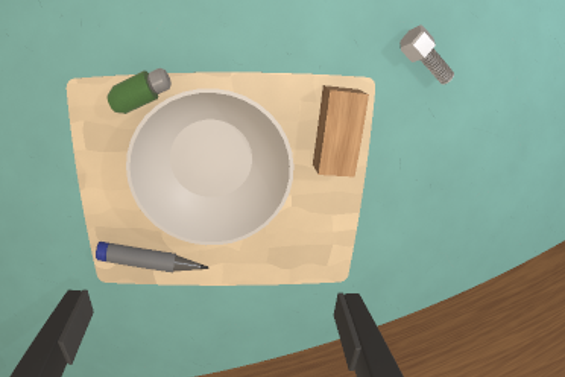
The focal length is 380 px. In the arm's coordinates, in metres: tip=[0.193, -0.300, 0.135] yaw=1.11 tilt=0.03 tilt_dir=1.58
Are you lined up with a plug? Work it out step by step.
Plug: at (138, 90)
Spot straight below the gripper: (220, 151)
Offset right in the image ≈ -0.058 m
Offset up in the image ≈ 0.054 m
Image right, in the arm's axes = (cos(yaw), sin(yaw)) = (cos(1.11), sin(1.11)) = (0.445, 0.896)
Image up, in the arm's axes = (-sin(yaw), cos(yaw)) = (-0.896, 0.445)
Move = offset right × image right + offset up × image up = -0.058 × (0.445, 0.896) + 0.054 × (-0.896, 0.445) = (-0.074, -0.028) m
Target = tip + move = (0.193, -0.300) + (-0.074, -0.028) = (0.119, -0.328) m
Length of the move = √((-0.074)² + (-0.028)²) = 0.079 m
Lined up (within 0.02 m)? 0.079 ≥ 0.02, so no
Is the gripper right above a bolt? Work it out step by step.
Bolt: at (422, 49)
Spot straight below the gripper: (220, 151)
Offset right in the image ≈ 0.154 m
Offset up in the image ≈ 0.090 m
Image right, in the arm's axes = (cos(yaw), sin(yaw)) = (cos(1.11), sin(1.11)) = (0.445, 0.896)
Image up, in the arm's axes = (-sin(yaw), cos(yaw)) = (-0.896, 0.445)
Move = offset right × image right + offset up × image up = 0.154 × (0.445, 0.896) + 0.090 × (-0.896, 0.445) = (-0.012, 0.178) m
Target = tip + move = (0.193, -0.300) + (-0.012, 0.178) = (0.181, -0.122) m
Length of the move = √((-0.012)² + 0.178²) = 0.178 m
Lined up (within 0.02 m)? 0.178 ≥ 0.02, so no
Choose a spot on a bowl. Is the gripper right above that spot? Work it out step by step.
Bowl: at (210, 166)
Spot straight below the gripper: (220, 151)
Offset right in the image ≈ -0.008 m
Offset up in the image ≈ -0.013 m
Image right, in the arm's axes = (cos(yaw), sin(yaw)) = (cos(1.11), sin(1.11)) = (0.445, 0.896)
Image up, in the arm's axes = (-sin(yaw), cos(yaw)) = (-0.896, 0.445)
Move = offset right × image right + offset up × image up = -0.008 × (0.445, 0.896) + (-0.013) × (-0.896, 0.445) = (0.008, -0.013) m
Target = tip + move = (0.193, -0.300) + (0.008, -0.013) = (0.201, -0.313) m
Length of the move = √(0.008² + (-0.013)²) = 0.015 m
Lined up (within 0.02 m)? 0.015 < 0.02, so yes
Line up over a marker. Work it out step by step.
Marker: at (145, 257)
Spot straight below the gripper: (220, 151)
Offset right in the image ≈ -0.070 m
Offset up in the image ≈ -0.095 m
Image right, in the arm's axes = (cos(yaw), sin(yaw)) = (cos(1.11), sin(1.11)) = (0.445, 0.896)
Image up, in the arm's axes = (-sin(yaw), cos(yaw)) = (-0.896, 0.445)
Move = offset right × image right + offset up × image up = -0.070 × (0.445, 0.896) + (-0.095) × (-0.896, 0.445) = (0.054, -0.105) m
Target = tip + move = (0.193, -0.300) + (0.054, -0.105) = (0.247, -0.405) m
Length of the move = √(0.054² + (-0.105)²) = 0.118 m
Already lined up (within 0.02 m)? 0.118 ≥ 0.02, so no
